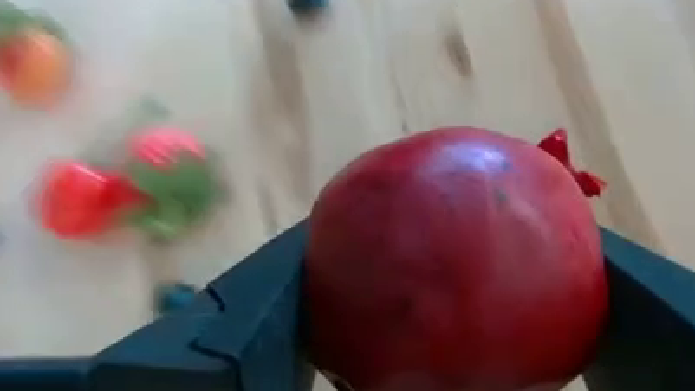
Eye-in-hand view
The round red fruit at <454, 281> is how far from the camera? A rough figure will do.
Maybe 0.07 m.

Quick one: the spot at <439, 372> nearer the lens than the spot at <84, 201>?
yes

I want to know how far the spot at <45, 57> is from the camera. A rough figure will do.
It's about 0.20 m away.

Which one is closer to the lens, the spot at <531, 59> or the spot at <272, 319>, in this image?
The spot at <272, 319>, by the look of it.

